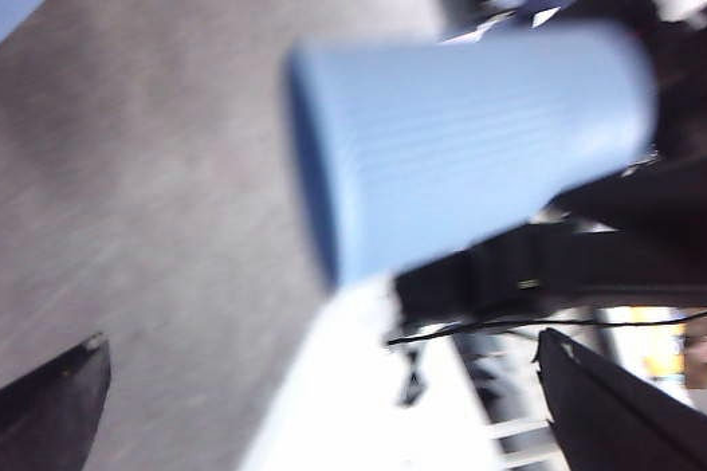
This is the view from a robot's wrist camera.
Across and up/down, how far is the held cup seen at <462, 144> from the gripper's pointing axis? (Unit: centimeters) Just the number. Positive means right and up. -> [3, 4]
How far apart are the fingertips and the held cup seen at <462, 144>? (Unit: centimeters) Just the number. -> 6
